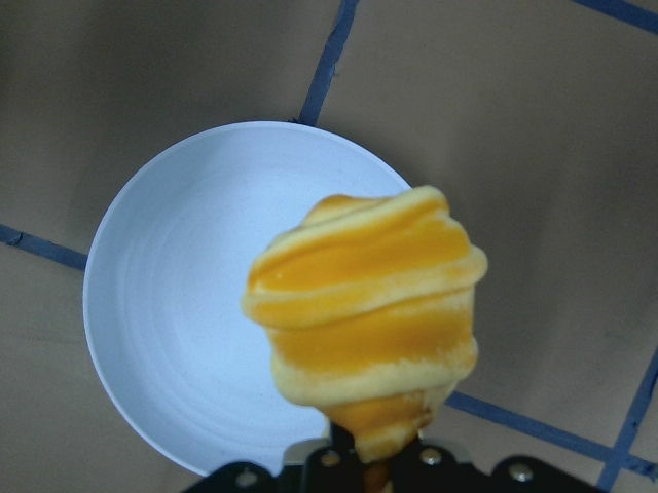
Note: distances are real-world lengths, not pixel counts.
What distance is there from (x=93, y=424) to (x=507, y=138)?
29.9cm

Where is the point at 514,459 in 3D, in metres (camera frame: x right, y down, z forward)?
(0.041, 0.048, 0.108)

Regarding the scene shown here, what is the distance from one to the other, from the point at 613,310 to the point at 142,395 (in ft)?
0.91

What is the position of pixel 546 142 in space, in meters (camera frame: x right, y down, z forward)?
(0.121, -0.059, 0.269)

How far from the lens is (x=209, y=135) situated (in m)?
0.25

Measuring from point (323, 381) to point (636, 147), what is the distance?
0.819 feet

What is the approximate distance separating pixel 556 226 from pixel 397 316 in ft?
0.65

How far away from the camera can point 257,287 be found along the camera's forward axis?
120 mm

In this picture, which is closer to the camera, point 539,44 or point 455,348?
point 455,348

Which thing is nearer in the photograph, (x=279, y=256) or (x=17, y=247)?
(x=279, y=256)

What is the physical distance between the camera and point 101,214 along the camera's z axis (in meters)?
0.28

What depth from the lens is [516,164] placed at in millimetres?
271

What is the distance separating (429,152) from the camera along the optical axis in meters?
0.27

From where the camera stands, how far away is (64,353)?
11.34 inches

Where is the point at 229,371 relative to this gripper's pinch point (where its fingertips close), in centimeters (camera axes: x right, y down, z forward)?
(-7.2, 1.6, 12.3)

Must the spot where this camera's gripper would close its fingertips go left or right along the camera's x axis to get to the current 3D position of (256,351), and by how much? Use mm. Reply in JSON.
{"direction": "left", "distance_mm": 56}

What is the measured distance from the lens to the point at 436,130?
0.885ft

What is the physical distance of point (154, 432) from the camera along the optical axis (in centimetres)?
26.7

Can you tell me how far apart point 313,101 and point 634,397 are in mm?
258

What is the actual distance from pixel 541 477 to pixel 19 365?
0.30 m

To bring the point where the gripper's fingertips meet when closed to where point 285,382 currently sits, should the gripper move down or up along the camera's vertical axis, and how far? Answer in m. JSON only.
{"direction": "up", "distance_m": 0.024}

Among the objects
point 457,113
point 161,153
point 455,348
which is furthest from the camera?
point 457,113

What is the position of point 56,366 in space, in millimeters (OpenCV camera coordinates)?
(-167, 73, 289)

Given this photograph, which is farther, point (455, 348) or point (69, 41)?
point (69, 41)

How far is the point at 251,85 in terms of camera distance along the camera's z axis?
270mm

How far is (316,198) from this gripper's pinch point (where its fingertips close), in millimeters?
141

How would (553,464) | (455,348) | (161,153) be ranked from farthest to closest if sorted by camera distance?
(553,464) → (161,153) → (455,348)
